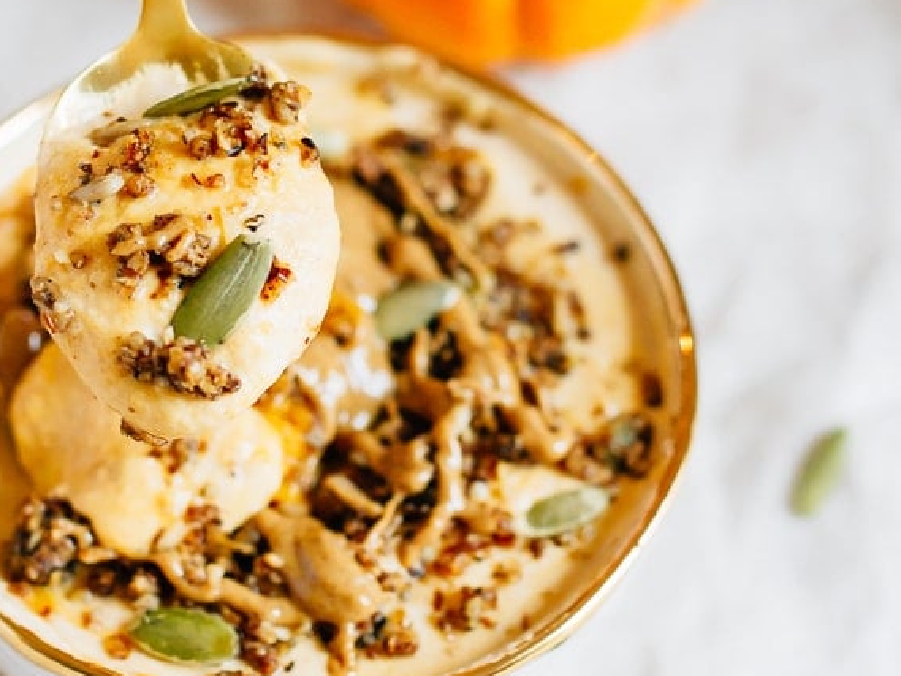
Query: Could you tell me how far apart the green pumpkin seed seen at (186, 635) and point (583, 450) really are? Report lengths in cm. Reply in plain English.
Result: From the green pumpkin seed seen at (186, 635) to point (583, 450) it is 6.3 cm.
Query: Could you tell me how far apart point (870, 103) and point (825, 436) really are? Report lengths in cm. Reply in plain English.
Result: From point (870, 103) to point (825, 436) it is 7.2 cm.
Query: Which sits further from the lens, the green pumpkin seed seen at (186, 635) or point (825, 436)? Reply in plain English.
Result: Comparing how far point (825, 436) and the green pumpkin seed seen at (186, 635) are from the camera, the farther is point (825, 436).
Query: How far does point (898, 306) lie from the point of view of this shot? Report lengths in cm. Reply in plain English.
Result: Point (898, 306) appears at a camera distance of 43.2 cm.
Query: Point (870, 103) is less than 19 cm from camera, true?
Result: No.
